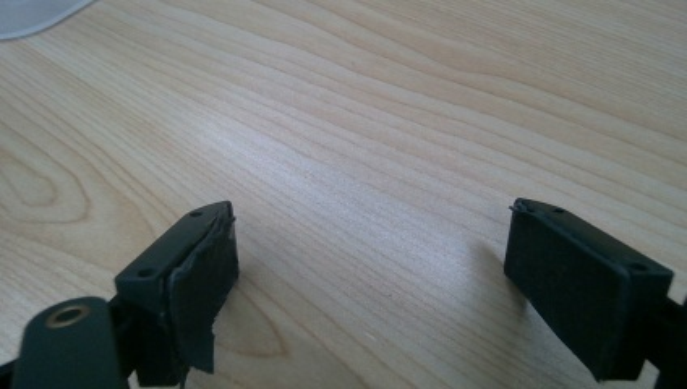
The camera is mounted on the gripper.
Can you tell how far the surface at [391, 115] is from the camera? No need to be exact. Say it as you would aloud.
one hundred thirty-one millimetres

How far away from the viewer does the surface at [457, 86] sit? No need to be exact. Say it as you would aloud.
one hundred thirty-nine millimetres

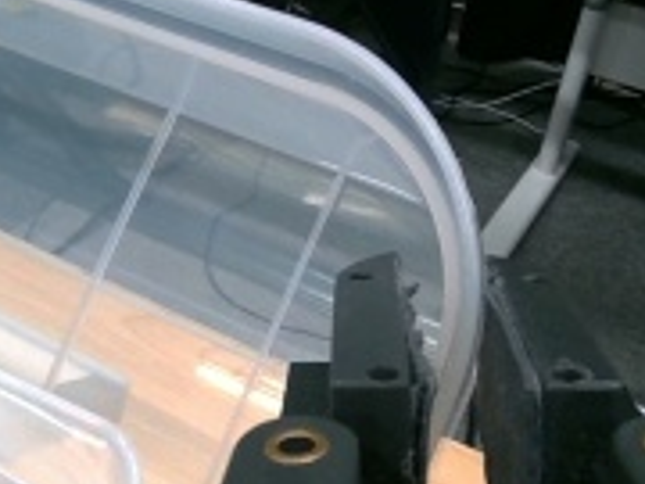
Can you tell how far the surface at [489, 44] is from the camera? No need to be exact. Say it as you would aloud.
one thousand nine hundred six millimetres

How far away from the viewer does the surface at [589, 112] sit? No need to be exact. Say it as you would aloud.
one thousand eight hundred twenty-four millimetres

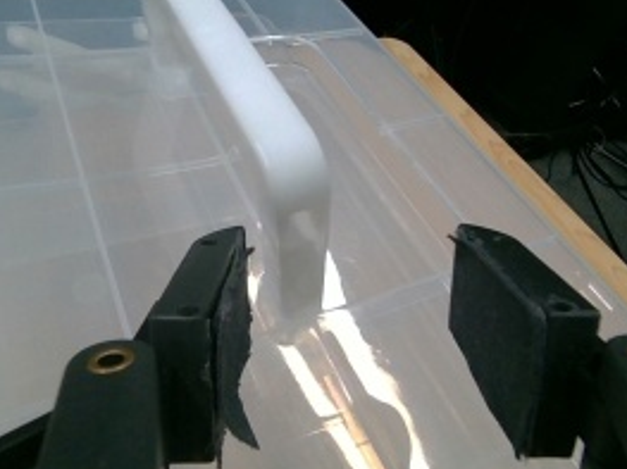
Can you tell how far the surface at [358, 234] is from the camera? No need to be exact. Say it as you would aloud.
three hundred eighty-three millimetres

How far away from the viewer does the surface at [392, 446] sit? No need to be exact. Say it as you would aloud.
two hundred ninety millimetres

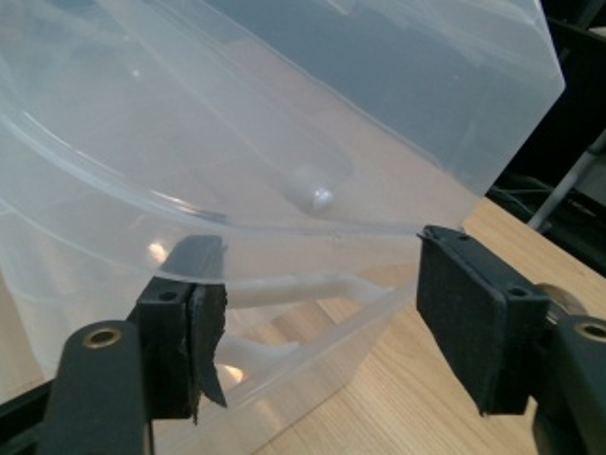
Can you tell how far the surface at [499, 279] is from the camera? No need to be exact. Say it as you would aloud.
seventy-six millimetres

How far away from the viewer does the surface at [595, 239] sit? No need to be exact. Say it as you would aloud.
one thousand seven hundred five millimetres

